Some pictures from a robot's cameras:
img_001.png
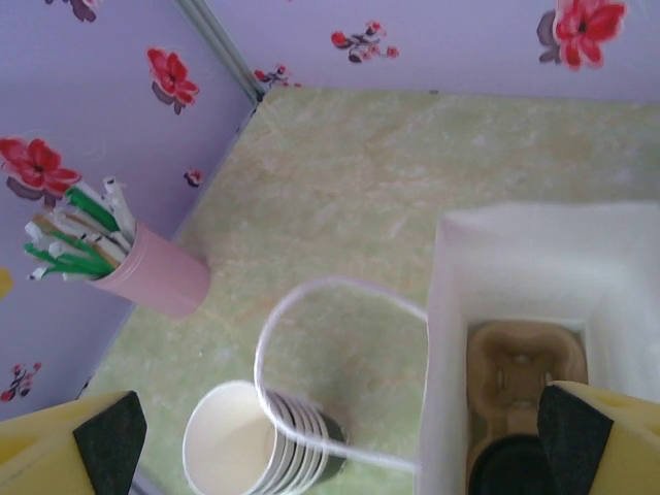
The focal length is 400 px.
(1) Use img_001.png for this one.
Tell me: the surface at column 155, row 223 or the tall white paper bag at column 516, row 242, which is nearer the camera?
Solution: The tall white paper bag at column 516, row 242
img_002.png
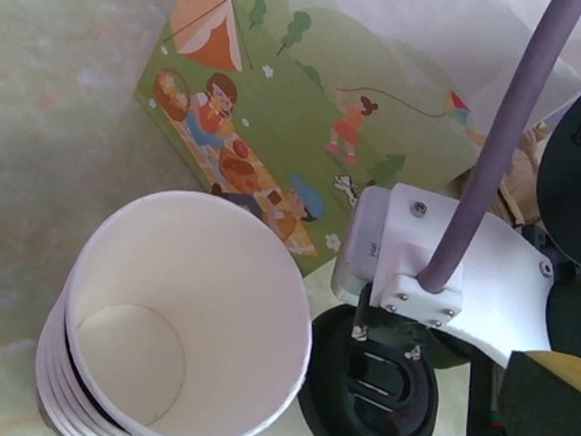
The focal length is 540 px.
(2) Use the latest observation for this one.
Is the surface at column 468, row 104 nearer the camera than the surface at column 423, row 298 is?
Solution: No
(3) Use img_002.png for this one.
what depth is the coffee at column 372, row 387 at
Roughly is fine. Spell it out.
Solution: Twenty-nine centimetres
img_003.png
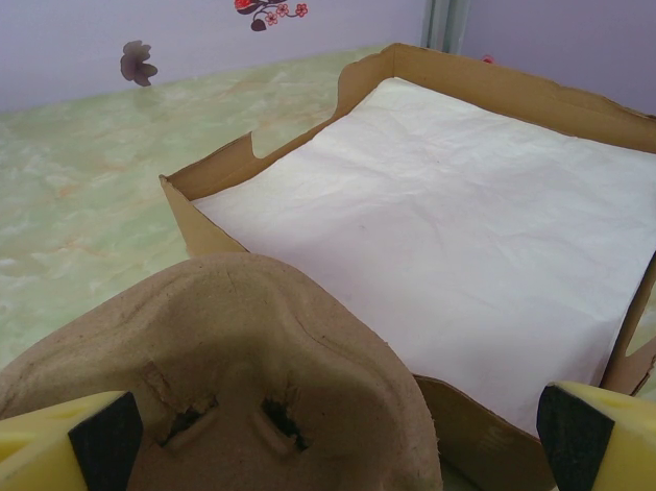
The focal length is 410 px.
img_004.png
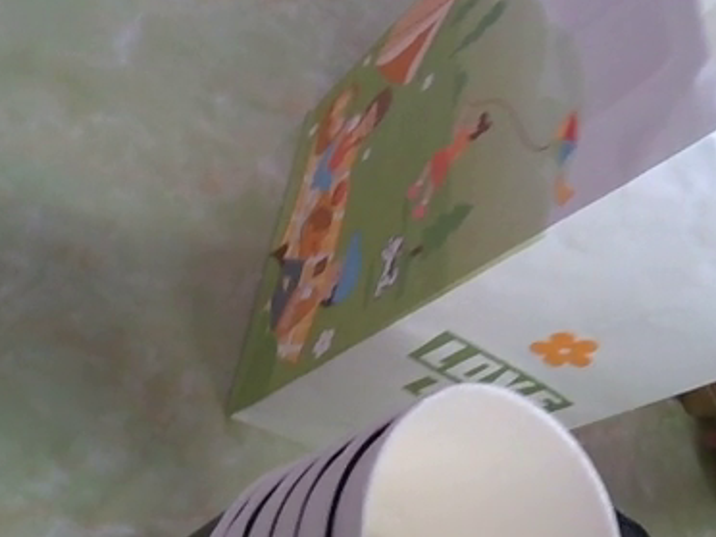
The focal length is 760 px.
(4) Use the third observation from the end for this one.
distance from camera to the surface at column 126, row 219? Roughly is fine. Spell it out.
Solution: Nineteen centimetres
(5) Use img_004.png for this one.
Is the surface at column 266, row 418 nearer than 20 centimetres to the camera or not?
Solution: No
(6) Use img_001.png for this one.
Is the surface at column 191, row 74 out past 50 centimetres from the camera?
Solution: Yes
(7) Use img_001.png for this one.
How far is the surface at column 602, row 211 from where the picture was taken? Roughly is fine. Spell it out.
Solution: Twenty-two centimetres
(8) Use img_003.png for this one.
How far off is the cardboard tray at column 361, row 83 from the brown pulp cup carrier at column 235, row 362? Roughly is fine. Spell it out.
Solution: Twenty-three centimetres
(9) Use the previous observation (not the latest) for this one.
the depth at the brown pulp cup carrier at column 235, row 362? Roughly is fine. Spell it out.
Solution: Thirteen centimetres
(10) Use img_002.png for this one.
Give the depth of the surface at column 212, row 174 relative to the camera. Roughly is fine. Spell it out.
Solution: Forty-three centimetres
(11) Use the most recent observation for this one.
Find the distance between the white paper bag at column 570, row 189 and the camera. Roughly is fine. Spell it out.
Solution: Twenty-two centimetres
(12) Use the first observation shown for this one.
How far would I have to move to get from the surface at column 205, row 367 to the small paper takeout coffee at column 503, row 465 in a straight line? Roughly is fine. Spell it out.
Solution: Forty-three centimetres
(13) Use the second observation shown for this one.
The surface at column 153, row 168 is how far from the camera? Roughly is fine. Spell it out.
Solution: Forty-two centimetres
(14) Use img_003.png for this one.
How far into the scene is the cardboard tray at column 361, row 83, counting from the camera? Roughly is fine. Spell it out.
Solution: Twenty-nine centimetres
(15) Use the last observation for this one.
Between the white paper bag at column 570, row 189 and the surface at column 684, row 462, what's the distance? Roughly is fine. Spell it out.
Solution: Forty-four centimetres
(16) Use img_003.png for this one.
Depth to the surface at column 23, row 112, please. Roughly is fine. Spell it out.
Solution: Thirty-eight centimetres
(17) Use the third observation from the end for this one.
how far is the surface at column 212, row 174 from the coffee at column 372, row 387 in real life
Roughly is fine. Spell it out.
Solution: Twenty-one centimetres
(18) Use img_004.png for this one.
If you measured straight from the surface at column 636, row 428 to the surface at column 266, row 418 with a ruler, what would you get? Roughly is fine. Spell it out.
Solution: Thirty-two centimetres
